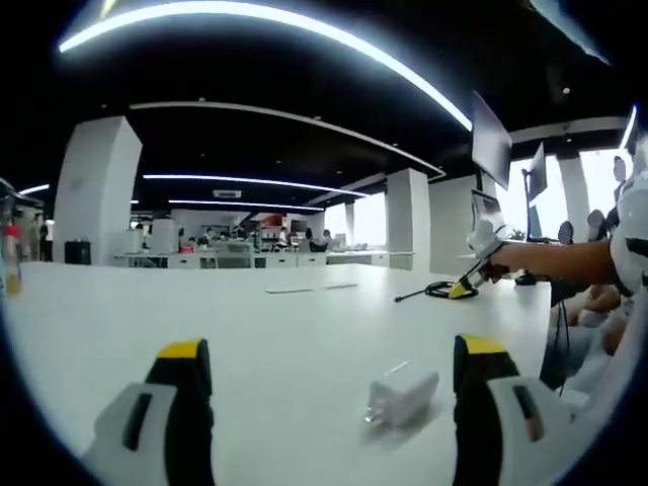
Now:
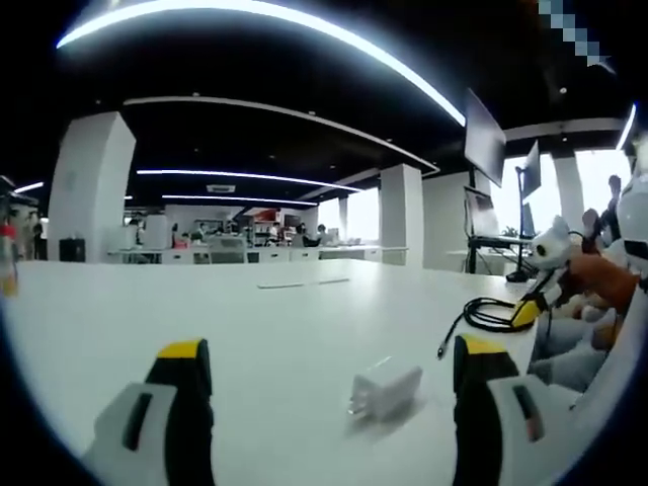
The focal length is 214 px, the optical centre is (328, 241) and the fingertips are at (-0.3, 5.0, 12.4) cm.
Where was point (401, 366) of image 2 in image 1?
[418, 371]
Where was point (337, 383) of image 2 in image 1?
[349, 389]
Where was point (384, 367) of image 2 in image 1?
[400, 372]
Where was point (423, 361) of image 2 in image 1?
[439, 367]
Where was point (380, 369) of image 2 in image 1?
[396, 374]
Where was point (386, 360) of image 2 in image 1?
[402, 366]
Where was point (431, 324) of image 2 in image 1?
[442, 330]
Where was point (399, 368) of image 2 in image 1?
[416, 373]
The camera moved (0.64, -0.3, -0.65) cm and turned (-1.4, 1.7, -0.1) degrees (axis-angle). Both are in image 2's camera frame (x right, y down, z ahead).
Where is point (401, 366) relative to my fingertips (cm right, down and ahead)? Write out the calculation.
Match in image 1: (418, 371)
Lens distortion: too large to triangulate
Depth ≈ 13.7 cm
Right of the camera ≈ 5.6 cm
Down from the camera ≈ 9.6 cm
Offset = (right, down, depth) - fingertips = (5.6, 9.6, 13.7) - (-0.3, 5.0, 12.4) = (5.9, 4.6, 1.3) cm
Between the fingers? no
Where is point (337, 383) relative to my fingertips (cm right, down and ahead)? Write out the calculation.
Match in image 1: (349, 389)
Lens distortion: too large to triangulate
Depth ≈ 17.3 cm
Right of the camera ≈ 0.9 cm
Down from the camera ≈ 13.6 cm
Offset = (right, down, depth) - fingertips = (0.9, 13.6, 17.3) - (-0.3, 5.0, 12.4) = (1.2, 8.6, 4.9) cm
Between the fingers? no
